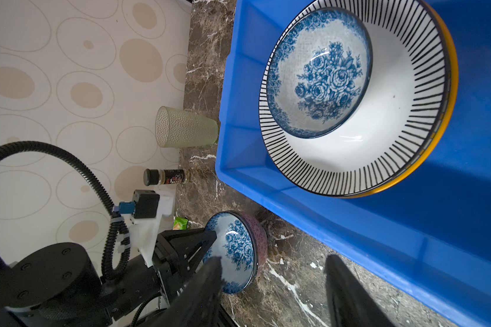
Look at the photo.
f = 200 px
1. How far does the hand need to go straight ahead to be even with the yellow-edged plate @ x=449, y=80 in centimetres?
The remaining forward travel before the fingers are even with the yellow-edged plate @ x=449, y=80 is 9.0 cm.
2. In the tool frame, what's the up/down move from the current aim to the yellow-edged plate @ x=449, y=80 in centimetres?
In the eye-in-hand camera, the up/down gap between the gripper's aim and the yellow-edged plate @ x=449, y=80 is 6.7 cm up.
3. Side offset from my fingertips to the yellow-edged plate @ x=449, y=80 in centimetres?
The side offset from the fingertips to the yellow-edged plate @ x=449, y=80 works out to 13.2 cm right.
